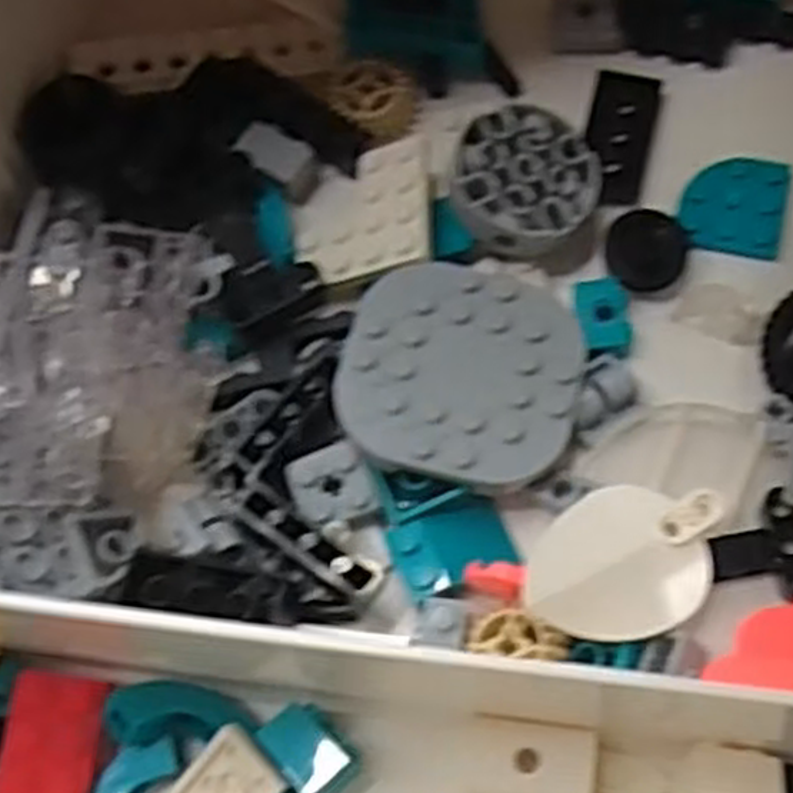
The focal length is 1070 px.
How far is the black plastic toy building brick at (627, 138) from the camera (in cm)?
24.6
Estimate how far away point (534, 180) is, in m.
0.225
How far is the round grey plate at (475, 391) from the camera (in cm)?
21.9
